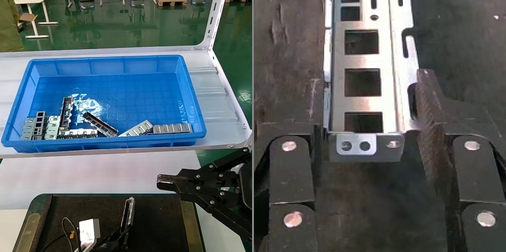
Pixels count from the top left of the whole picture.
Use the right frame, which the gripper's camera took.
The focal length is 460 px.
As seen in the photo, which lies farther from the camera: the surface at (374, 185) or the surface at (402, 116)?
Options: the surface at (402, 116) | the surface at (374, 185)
the surface at (374, 185)
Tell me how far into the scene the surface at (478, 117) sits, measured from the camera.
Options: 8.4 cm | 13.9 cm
13.9 cm
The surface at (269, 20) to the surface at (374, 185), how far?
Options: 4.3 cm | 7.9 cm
7.9 cm
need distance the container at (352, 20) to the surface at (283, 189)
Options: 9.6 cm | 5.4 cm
9.6 cm
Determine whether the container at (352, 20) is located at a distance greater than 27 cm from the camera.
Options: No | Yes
No
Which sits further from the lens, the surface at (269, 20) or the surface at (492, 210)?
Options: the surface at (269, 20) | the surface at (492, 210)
the surface at (269, 20)
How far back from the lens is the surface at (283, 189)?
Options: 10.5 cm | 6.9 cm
10.5 cm
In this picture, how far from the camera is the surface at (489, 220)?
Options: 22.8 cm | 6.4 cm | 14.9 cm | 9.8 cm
9.8 cm
